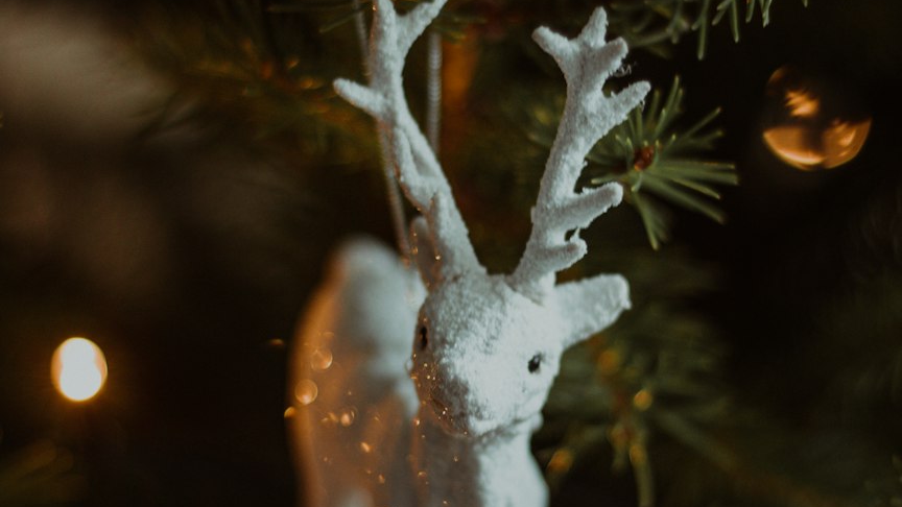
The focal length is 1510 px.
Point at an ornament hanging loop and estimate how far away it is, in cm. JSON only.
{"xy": [434, 33], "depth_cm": 21.6}
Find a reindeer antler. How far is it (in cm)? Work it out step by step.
Location: (573, 150)
Opposite edges: (539, 297), (604, 13)
Span in the image = sqrt((604 - 539)^2 + (297 - 13)^2) = 291 px
True span ≈ 3.8 cm
Distance = focal length * true span / span in the image = 1510 * 3.8 / 291 = 19.7 cm
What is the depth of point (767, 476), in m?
0.282
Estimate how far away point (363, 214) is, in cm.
30.4
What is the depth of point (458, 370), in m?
0.193
